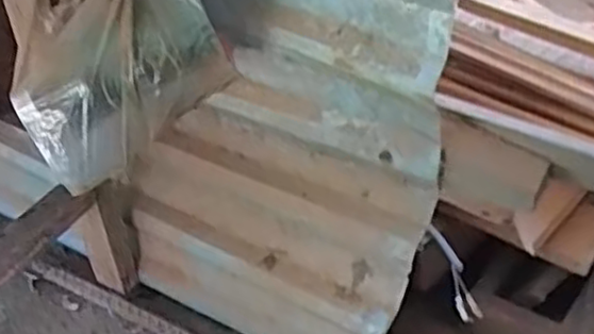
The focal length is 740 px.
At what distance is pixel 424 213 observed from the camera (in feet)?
2.665

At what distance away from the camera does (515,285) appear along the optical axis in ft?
3.270

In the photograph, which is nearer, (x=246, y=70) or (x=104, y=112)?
(x=104, y=112)

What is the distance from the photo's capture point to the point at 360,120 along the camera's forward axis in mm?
820

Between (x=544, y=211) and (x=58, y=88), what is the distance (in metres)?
0.569

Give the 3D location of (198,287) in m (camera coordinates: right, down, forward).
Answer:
(-0.135, 0.166, 1.001)

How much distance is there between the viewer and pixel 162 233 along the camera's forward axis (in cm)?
100.9

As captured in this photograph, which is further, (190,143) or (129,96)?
(190,143)

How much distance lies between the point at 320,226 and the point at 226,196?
5.30 inches

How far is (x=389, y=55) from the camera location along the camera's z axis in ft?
2.402

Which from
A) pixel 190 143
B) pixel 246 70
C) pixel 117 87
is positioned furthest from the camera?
pixel 190 143

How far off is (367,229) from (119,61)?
0.336 meters

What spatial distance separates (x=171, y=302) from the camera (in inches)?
40.88

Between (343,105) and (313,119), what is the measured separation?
0.054 metres

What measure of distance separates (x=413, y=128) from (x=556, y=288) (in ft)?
1.151

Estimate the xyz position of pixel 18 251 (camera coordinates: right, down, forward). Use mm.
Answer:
(-314, 95, 810)

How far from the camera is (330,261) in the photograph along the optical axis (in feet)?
2.902

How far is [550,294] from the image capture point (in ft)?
3.173

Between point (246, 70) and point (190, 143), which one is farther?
point (190, 143)

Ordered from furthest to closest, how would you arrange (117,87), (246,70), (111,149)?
(246,70) → (111,149) → (117,87)

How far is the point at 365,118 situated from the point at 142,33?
0.259m

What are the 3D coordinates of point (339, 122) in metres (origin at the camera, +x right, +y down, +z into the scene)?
(0.046, -0.048, 0.841)

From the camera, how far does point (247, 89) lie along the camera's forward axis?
885 millimetres
